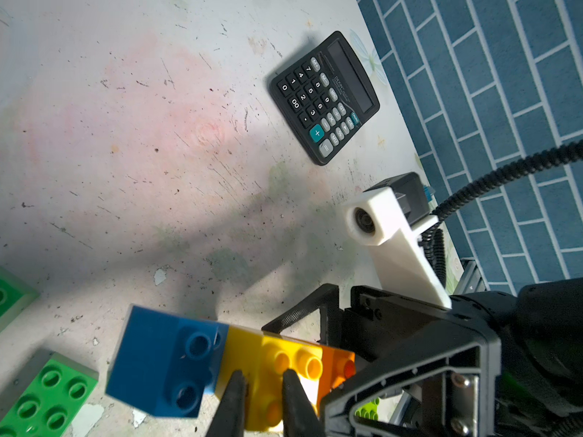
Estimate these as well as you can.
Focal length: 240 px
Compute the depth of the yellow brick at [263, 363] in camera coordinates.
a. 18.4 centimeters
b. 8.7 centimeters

b

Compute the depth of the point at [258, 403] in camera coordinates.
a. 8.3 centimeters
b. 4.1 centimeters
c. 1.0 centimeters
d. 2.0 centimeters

a

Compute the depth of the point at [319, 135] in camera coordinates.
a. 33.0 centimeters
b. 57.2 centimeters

a

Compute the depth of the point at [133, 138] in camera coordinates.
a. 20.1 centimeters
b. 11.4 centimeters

a

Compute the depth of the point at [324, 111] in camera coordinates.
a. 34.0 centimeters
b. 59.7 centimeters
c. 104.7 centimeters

a

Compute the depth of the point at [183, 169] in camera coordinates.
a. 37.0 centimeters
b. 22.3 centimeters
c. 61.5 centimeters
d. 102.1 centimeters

b

